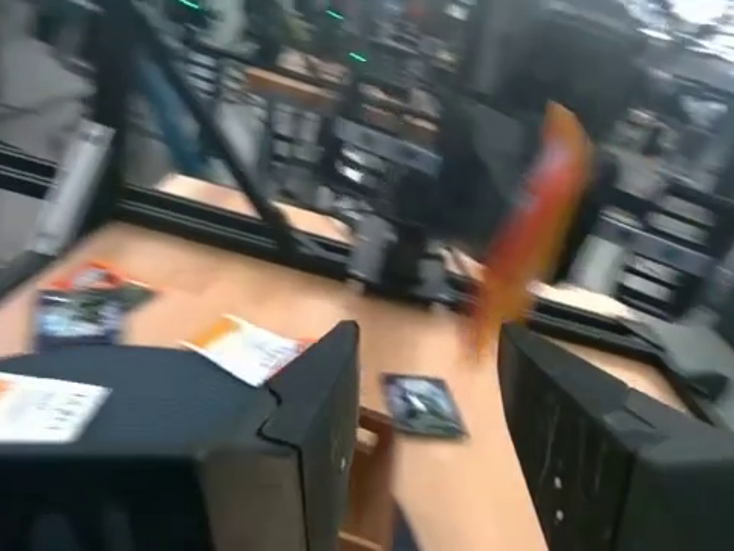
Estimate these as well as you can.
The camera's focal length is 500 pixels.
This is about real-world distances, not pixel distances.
| the spot at (713, 199) to the spot at (453, 158) dist | 11.1 cm. |
| camera depth of the spot at (84, 400) | 34.2 cm. |
| depth at the spot at (87, 297) | 44.5 cm. |
| the spot at (713, 199) camera distance | 20.4 cm. |
| measured depth of the spot at (113, 267) | 50.3 cm. |
| the spot at (87, 297) → the spot at (448, 343) length | 36.3 cm. |
